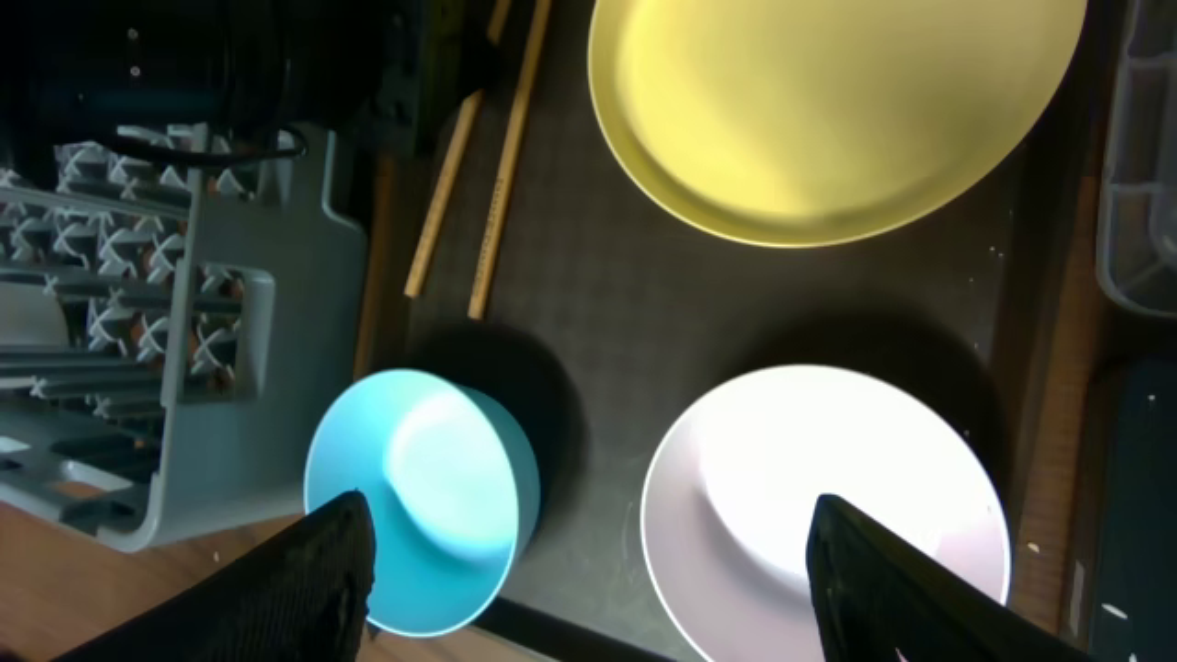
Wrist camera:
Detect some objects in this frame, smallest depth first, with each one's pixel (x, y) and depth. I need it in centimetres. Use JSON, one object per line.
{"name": "clear plastic container", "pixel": [1137, 243], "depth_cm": 20.8}
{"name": "white bowl", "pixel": [731, 491], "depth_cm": 25.9}
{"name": "yellow plate", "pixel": [753, 122], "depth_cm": 26.2}
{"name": "gray dish rack", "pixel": [201, 285], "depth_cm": 26.8}
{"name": "wooden chopstick", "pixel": [506, 171], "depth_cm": 30.5}
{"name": "light blue cup", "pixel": [447, 477], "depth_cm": 31.1}
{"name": "wooden chopstick", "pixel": [385, 164], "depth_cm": 33.6}

